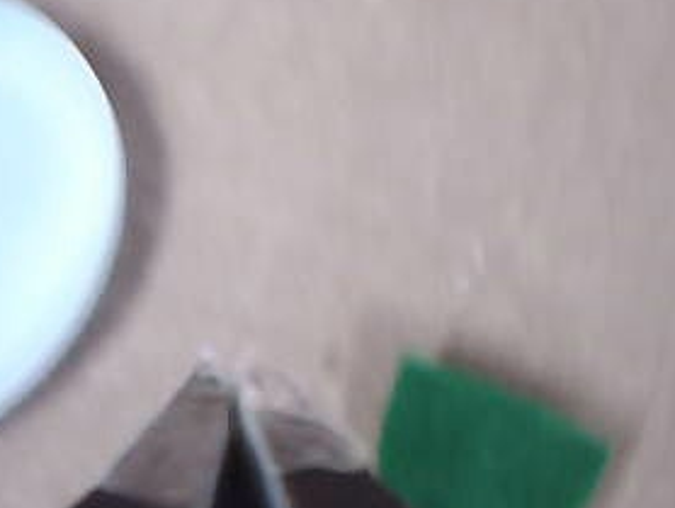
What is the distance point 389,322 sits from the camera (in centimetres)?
39.2

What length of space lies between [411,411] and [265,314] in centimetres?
7.4

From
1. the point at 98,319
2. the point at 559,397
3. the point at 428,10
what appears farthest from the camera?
the point at 428,10

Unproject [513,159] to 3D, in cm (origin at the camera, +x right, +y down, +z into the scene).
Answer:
(6.4, -3.5, 40.9)

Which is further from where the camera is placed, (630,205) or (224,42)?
(224,42)

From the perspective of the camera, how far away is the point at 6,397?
0.38 m

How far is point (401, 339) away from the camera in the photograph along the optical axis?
0.39 metres

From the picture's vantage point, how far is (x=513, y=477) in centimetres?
33.5

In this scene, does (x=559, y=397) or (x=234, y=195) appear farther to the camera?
(x=234, y=195)

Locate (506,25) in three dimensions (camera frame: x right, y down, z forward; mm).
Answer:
(66, -89, 430)

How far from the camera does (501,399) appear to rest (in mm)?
341

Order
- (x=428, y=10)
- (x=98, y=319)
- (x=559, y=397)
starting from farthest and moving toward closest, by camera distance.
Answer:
1. (x=428, y=10)
2. (x=98, y=319)
3. (x=559, y=397)

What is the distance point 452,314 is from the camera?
39.0 cm

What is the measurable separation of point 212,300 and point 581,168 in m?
0.14

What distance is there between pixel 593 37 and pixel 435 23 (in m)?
0.06

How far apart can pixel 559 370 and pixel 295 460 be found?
287 millimetres

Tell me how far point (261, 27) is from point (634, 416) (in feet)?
0.68

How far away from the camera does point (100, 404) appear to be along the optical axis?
15.48 inches

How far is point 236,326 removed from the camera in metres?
0.40

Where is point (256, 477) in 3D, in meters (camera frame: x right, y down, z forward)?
(-0.008, 0.021, 0.103)

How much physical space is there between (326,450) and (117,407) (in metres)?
0.30

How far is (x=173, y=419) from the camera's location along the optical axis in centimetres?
11.1
